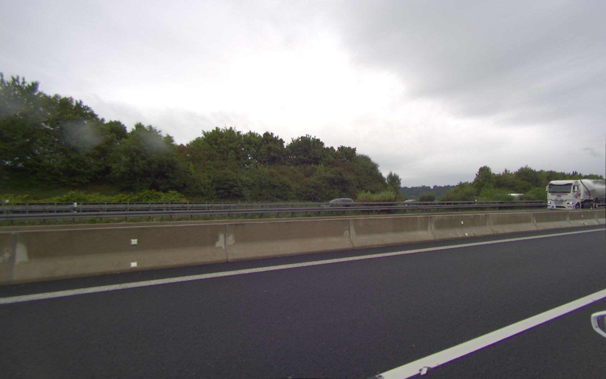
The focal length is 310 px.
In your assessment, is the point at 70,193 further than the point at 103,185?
No

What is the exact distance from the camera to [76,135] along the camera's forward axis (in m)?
40.0

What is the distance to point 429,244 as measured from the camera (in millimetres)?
9098

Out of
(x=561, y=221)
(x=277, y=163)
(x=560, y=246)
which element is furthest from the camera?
(x=277, y=163)

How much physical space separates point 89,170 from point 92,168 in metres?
1.06

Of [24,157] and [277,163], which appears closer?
[24,157]

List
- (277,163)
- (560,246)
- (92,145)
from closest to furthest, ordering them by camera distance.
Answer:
(560,246), (92,145), (277,163)

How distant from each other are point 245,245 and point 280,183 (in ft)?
135

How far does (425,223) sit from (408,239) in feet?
4.00

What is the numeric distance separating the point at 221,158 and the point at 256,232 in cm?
4498

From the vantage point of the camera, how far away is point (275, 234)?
7546 millimetres

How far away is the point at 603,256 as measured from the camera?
7.72 metres

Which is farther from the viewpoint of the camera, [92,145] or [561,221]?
[92,145]

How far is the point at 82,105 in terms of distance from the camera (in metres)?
40.1

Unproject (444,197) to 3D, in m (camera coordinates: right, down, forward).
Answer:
(16.85, 0.64, 37.64)

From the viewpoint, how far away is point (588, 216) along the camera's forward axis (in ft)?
56.7

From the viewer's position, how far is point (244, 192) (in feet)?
149

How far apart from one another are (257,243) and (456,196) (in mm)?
35986

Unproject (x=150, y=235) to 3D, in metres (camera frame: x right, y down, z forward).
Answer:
(-3.08, 0.84, 6.18)

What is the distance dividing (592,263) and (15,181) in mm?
47433

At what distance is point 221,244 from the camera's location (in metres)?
6.85

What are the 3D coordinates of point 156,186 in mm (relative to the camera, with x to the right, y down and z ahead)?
(-19959, -703, 41609)

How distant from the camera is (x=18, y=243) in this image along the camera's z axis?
5162 mm
